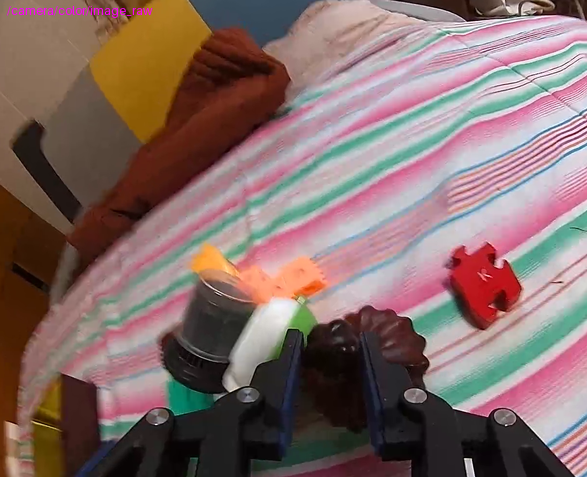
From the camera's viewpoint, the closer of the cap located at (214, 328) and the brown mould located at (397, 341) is the brown mould.
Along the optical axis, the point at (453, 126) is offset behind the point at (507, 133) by 3.5 centimetres.
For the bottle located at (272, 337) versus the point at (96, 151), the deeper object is the point at (96, 151).
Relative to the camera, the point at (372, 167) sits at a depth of 25.3 centimetres.
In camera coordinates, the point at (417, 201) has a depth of 21.1 centimetres.
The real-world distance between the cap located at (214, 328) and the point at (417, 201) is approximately 17.0 centimetres.
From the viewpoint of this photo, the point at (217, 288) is 18.9 centimetres away.
